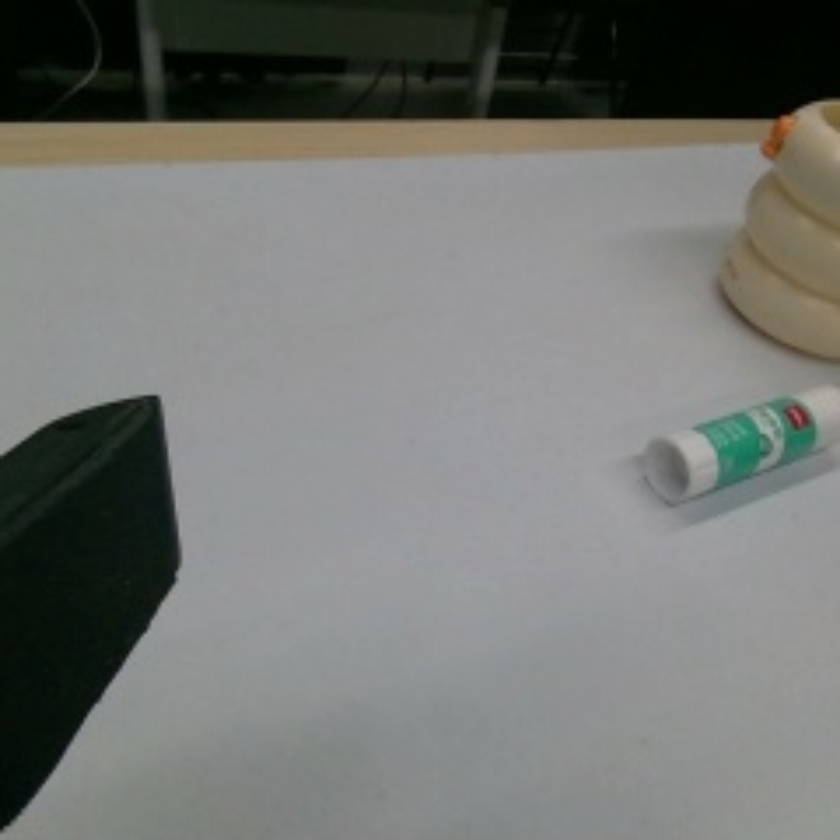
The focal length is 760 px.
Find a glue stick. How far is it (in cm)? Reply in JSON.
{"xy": [761, 439], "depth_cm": 29.3}
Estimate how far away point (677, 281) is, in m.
0.416
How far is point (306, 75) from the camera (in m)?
2.117
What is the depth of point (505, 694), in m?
0.219
